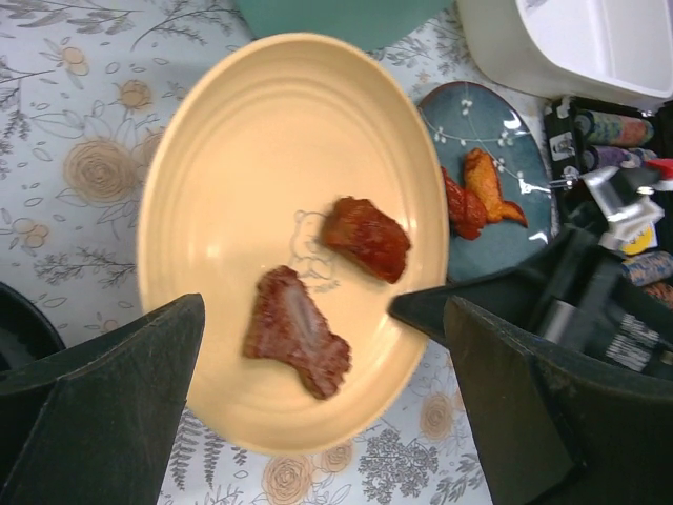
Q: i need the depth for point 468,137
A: 0.412 m.
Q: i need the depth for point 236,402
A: 0.189 m.
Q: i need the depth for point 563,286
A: 0.232 m.
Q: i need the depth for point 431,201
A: 0.268 m.
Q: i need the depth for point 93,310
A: 0.238 m.
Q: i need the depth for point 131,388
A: 0.096 m.
